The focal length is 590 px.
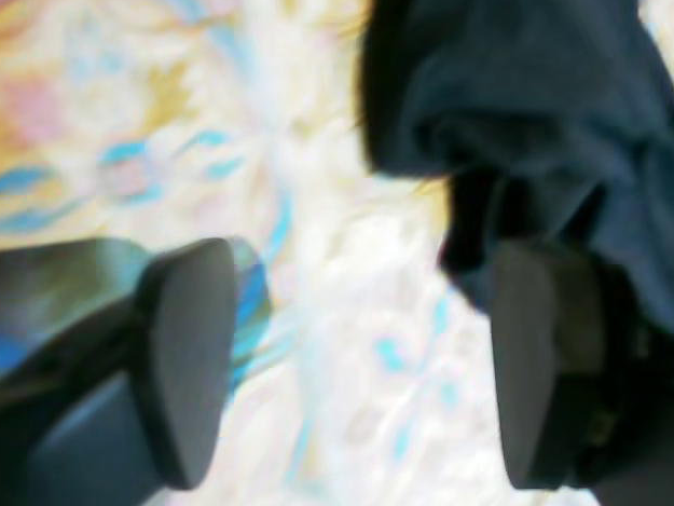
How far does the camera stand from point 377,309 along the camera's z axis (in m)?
0.183

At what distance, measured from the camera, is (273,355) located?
0.153m

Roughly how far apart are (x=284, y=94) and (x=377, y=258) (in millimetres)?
56

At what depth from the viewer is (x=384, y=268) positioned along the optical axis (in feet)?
0.610

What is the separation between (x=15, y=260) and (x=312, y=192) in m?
0.076

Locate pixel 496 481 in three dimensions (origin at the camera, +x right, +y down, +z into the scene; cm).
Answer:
(6.8, 9.7, 23.5)

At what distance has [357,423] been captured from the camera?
17.5 cm

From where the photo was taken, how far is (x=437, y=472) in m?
0.204

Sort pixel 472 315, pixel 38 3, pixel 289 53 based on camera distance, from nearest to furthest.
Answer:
1. pixel 38 3
2. pixel 289 53
3. pixel 472 315

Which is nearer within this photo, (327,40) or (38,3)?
(38,3)

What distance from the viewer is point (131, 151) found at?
0.129 meters

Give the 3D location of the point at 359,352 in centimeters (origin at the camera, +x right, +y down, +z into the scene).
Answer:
(0.7, 3.0, 17.6)

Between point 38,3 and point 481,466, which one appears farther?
point 481,466

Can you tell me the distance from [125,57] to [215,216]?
0.037m

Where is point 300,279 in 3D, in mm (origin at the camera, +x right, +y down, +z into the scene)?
(-9, 8, 160)

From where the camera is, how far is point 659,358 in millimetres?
74

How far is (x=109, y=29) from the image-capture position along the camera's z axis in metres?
0.127

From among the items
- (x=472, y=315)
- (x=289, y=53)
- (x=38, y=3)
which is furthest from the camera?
(x=472, y=315)

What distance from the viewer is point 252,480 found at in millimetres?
146

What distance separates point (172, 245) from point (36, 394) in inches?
2.63

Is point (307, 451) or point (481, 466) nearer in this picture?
point (307, 451)

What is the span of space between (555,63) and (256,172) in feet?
0.384

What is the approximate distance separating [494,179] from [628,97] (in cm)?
7.0
